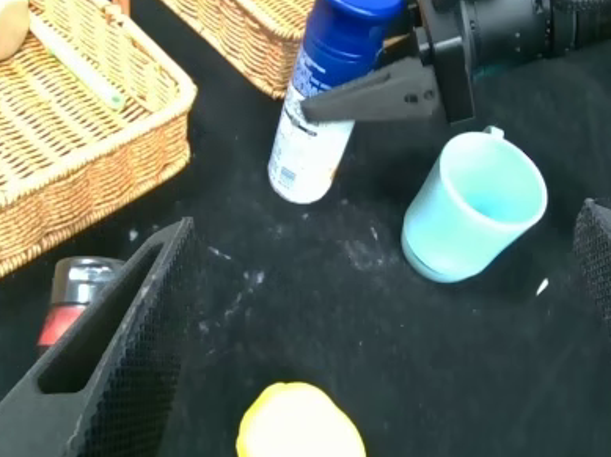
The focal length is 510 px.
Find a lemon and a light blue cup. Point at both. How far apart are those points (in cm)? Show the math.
Lemon: at (302, 456), depth ~ 25.4 cm
Light blue cup: at (442, 244), depth ~ 36.0 cm
Gap across the image ~ 13.9 cm
Depth gap = 36.0 - 25.4 = 10.6 cm
Total distance = sqrt(gap across the image**2 + depth gap**2) = sqrt(13.9**2 + 10.6**2) = 17.5 cm
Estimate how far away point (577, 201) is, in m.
0.49
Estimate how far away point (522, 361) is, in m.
0.38
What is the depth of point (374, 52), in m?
0.29
